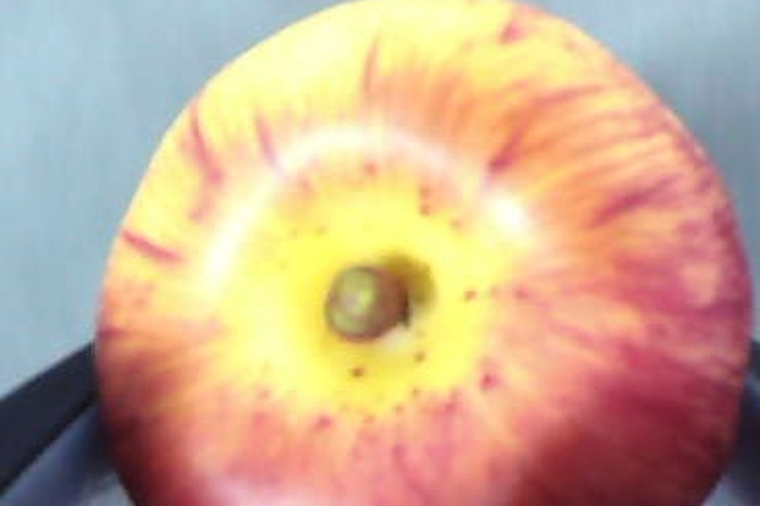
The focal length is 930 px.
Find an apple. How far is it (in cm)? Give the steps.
Position in the image: (426, 298)
Opposite edges: (97, 320), (749, 307)
Size in pixels = √((749 − 97)² + (320 − 307)²) = 652 px
Actual size ≈ 7.1 cm
Distance = focal length × actual size / size in pixels = 930 × 7.1 / 652 = 10.1 cm
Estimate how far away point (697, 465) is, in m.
0.093
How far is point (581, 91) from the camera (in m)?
0.096
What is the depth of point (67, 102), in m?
0.255
